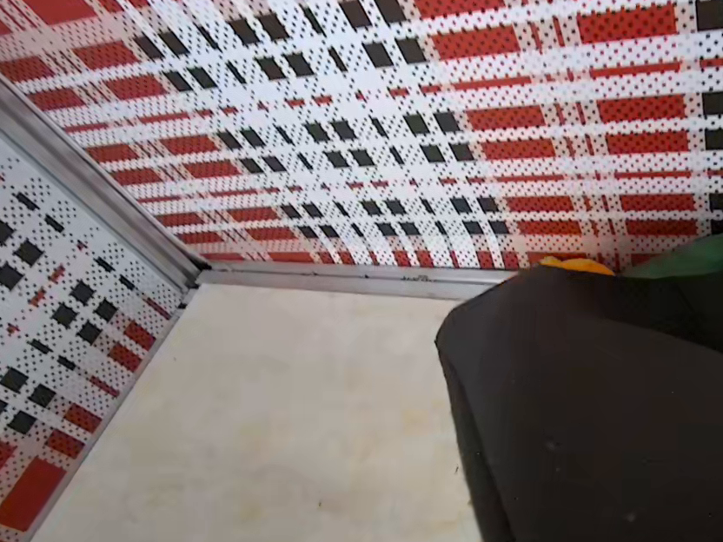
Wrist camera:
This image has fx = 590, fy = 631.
Which object has the greater depth, point <237, 434> or point <722, 159>?
(A) point <237, 434>
(B) point <722, 159>
=> (A)
Guess how far point <8, 114> is from the lens.
(A) 73.7 centimetres
(B) 27.6 centimetres
(C) 120.4 centimetres
(D) 45.1 centimetres
=> (A)
Measure how much further back point <63, 318> is relative to point <417, 324>.
(A) 19.6 centimetres
(B) 10.2 centimetres
=> (A)
Find the distance between point <392, 267> and point <722, 159>.
(A) 41.6 centimetres
(B) 24.6 centimetres
(C) 14.5 centimetres
=> (A)
How far off is point <260, 485> from whoever took this picture?
(A) 59.6 centimetres
(B) 27.4 centimetres
=> (A)
Quick one: depth of point <392, 267>?
(A) 21.0 centimetres
(B) 39.3 centimetres
(C) 137.8 centimetres
(D) 73.6 centimetres
=> (D)
Please determine how far apart point <63, 318> and point <8, 114> are.
(A) 21.5 centimetres
(B) 44.4 centimetres
=> (A)
